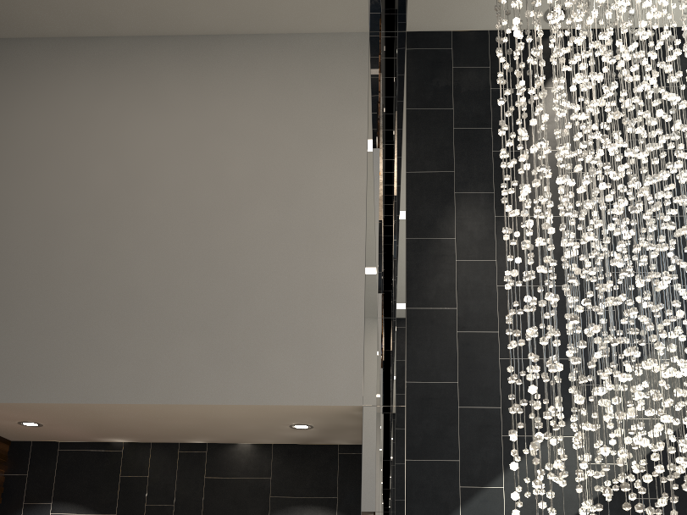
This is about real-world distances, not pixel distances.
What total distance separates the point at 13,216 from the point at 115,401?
5.75ft

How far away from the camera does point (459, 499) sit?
4.68m

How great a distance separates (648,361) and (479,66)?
3352 millimetres

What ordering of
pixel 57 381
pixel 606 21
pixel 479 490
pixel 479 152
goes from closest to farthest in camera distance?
pixel 479 490 < pixel 57 381 < pixel 479 152 < pixel 606 21

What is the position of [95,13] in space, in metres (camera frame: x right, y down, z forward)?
(-1.97, -1.88, 6.34)

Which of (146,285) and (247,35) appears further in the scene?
(247,35)

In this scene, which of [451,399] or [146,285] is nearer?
[451,399]

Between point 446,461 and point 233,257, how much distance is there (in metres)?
2.19

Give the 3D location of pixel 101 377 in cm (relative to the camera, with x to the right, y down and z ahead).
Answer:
(-174, 85, 521)

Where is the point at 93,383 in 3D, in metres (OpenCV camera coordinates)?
(-1.80, 0.89, 5.20)

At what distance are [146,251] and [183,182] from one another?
631mm

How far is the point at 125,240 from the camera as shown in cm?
569

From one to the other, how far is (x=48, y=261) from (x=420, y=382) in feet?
9.67

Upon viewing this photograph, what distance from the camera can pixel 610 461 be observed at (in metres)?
4.74

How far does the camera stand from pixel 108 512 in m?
6.02

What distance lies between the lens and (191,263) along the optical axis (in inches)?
220

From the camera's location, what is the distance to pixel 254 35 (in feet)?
21.2

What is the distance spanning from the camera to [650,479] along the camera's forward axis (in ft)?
11.7

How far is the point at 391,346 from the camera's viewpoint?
5197 millimetres

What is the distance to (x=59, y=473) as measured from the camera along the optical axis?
6.20 m

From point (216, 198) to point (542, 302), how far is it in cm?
286

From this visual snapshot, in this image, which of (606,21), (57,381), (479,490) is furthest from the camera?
(606,21)

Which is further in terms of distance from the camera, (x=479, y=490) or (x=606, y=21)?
(x=606, y=21)
